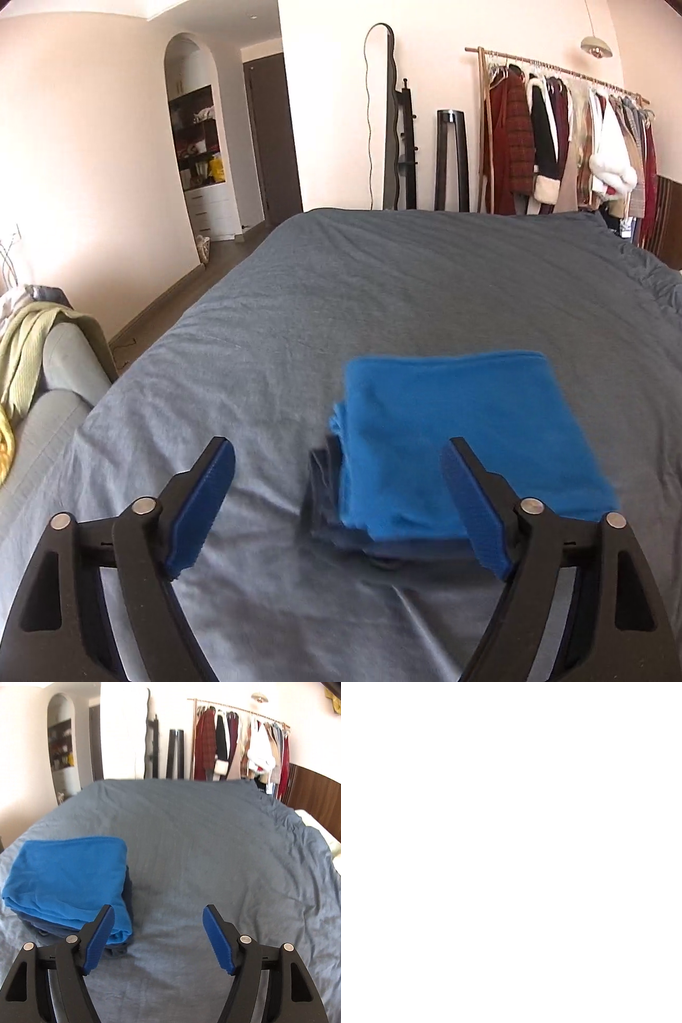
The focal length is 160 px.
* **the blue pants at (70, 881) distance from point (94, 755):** 104 inches
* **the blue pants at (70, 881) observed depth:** 8 inches
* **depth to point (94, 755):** 80 inches
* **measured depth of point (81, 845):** 10 inches
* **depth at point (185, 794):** 37 inches
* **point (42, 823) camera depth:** 25 inches
